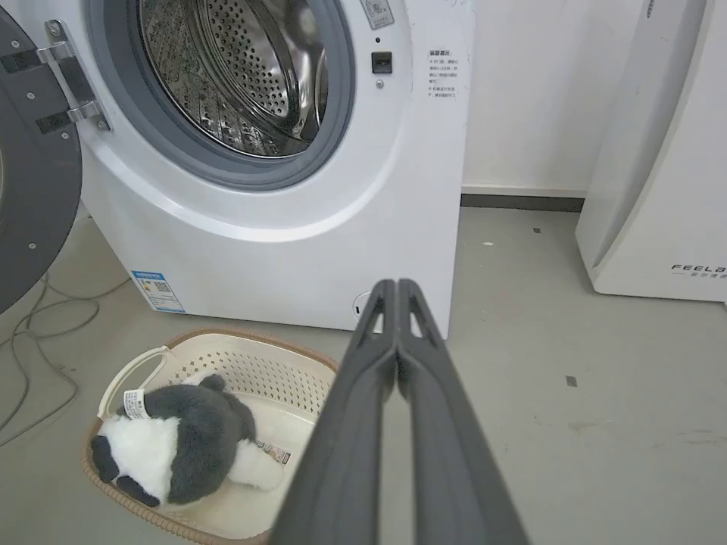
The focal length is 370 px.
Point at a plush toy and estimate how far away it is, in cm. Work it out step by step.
Pixel: (173, 445)
Opposite edges: (174, 385), (193, 500)
Size in pixels = √((193 - 174)² + (500 - 385)²) = 117 px
True size ≈ 13.0 cm
Distance = focal length · true size / size in pixels = 370 · 13.0 / 117 = 41.1 cm
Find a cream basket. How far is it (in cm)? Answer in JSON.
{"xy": [278, 375], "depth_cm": 58.0}
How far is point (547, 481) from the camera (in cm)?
51.7
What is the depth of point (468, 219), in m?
1.02
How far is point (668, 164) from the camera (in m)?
0.56
